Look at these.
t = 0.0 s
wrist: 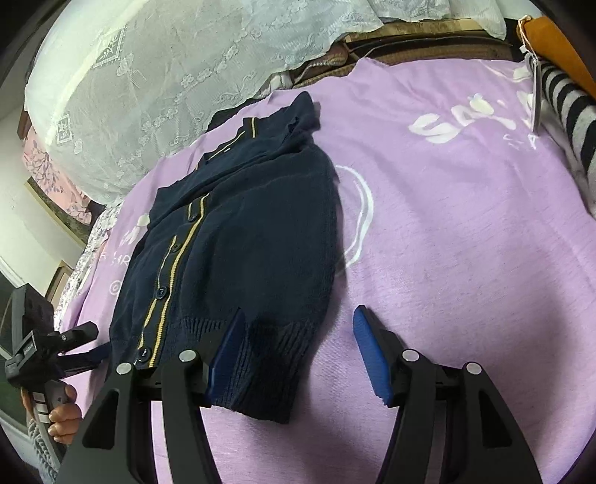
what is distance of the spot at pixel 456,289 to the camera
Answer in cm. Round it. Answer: 9 cm.
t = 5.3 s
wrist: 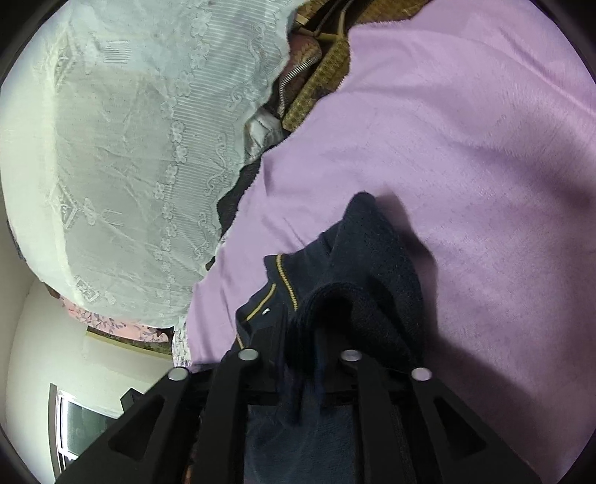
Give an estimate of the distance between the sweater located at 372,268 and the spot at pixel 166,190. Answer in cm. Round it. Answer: 53 cm.
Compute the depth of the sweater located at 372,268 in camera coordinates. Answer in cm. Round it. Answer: 12 cm.
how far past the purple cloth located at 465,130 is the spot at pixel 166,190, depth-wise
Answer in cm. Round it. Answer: 39 cm.
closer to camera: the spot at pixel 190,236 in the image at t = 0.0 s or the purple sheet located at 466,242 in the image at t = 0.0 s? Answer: The purple sheet located at 466,242 in the image at t = 0.0 s.
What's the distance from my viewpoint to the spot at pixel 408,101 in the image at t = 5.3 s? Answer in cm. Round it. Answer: 10 cm.
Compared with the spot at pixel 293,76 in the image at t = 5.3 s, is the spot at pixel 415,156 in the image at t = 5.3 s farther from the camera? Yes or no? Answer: No.
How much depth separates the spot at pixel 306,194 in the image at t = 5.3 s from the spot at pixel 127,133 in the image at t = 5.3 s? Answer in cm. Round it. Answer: 14 cm.
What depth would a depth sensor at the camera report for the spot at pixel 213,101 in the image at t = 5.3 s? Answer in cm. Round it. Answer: 32 cm.
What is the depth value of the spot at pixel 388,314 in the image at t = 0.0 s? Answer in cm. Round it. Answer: 10 cm.
